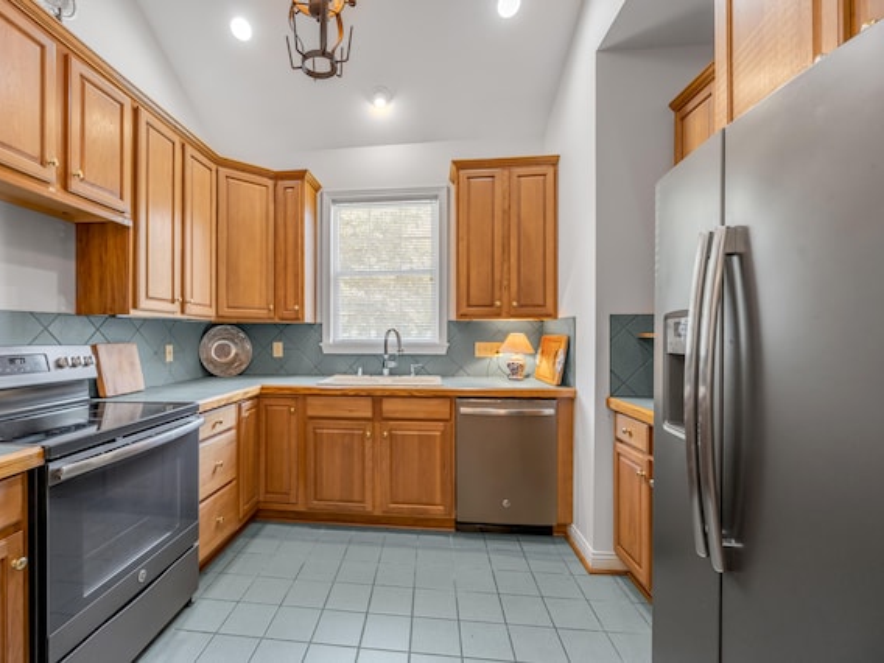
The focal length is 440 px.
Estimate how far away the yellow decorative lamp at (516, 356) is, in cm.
312.9
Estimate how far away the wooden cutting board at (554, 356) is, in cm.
293.2
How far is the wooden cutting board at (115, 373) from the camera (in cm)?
232.8
